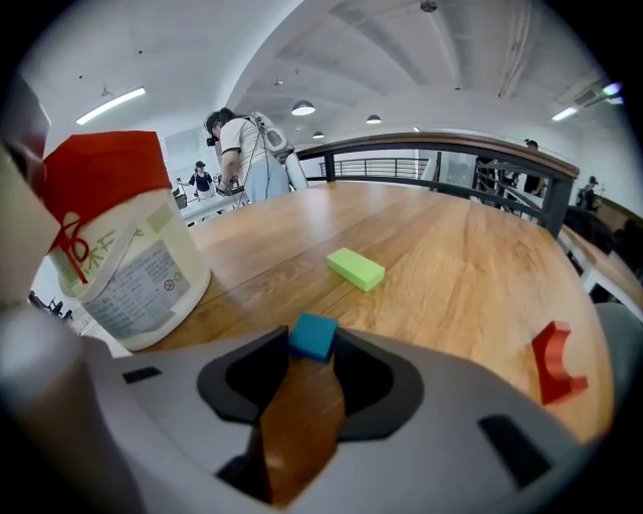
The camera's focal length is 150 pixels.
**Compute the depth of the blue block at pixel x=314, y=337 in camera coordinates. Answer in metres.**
0.100 metres.

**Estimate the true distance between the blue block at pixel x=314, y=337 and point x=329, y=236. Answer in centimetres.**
Close to 17.6 centimetres.

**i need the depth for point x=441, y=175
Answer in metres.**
It's roughly 4.311 metres from the lens.

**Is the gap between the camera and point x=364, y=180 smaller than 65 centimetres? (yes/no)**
No.

